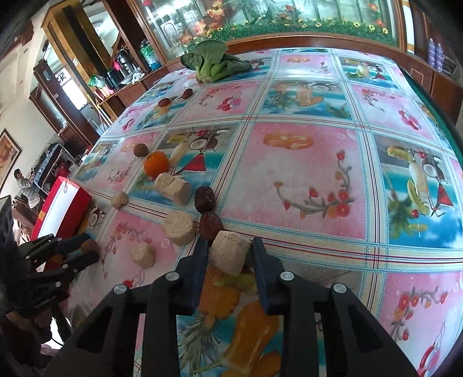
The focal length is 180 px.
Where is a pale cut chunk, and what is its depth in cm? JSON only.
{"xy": [229, 250], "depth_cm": 10.9}
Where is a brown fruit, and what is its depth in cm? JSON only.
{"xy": [140, 149], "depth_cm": 24.2}
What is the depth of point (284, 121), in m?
0.19
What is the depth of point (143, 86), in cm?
116.3
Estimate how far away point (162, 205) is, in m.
0.18
